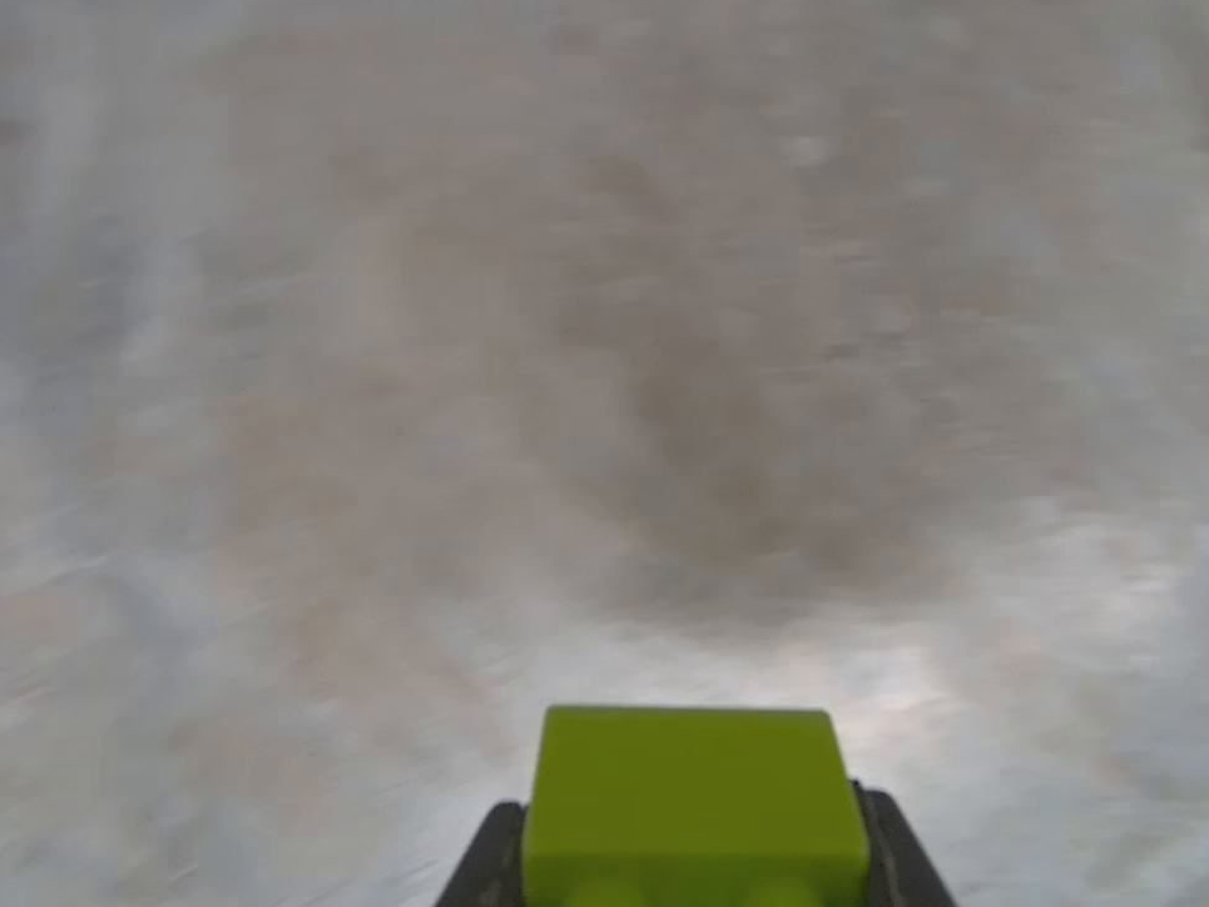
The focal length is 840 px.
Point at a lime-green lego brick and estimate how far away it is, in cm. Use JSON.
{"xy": [698, 846], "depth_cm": 7.5}
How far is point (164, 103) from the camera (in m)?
0.124
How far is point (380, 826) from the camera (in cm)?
14.1
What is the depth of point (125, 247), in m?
0.128
